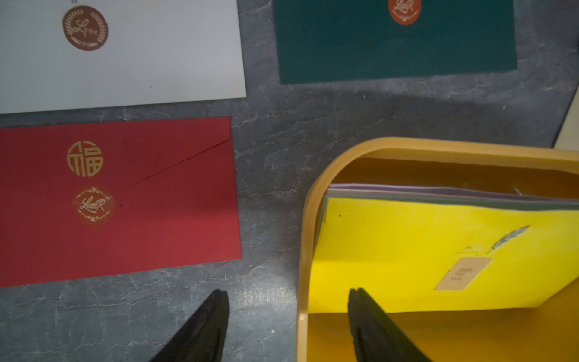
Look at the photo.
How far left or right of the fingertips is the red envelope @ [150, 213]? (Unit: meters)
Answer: 0.108m to the left.
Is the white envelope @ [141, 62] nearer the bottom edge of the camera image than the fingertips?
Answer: No.
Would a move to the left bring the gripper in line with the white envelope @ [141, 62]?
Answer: Yes.
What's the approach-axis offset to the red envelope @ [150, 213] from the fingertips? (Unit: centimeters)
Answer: 7.1cm.
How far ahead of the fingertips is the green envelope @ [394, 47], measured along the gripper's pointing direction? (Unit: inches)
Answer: 5.5in.
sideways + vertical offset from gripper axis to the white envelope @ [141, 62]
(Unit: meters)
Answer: 0.111m to the left / 0.095m up.
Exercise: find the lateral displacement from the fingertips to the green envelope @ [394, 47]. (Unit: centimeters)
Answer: 9.2cm to the right.
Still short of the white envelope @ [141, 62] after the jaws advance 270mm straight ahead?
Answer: No.
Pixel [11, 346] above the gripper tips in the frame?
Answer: No.
